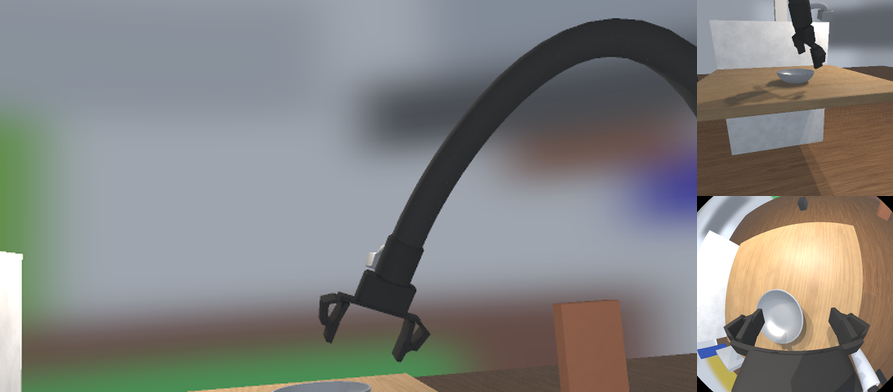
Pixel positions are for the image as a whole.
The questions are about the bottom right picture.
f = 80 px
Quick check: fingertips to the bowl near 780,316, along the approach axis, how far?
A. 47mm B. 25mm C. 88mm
C. 88mm

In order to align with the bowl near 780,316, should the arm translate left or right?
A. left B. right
A. left

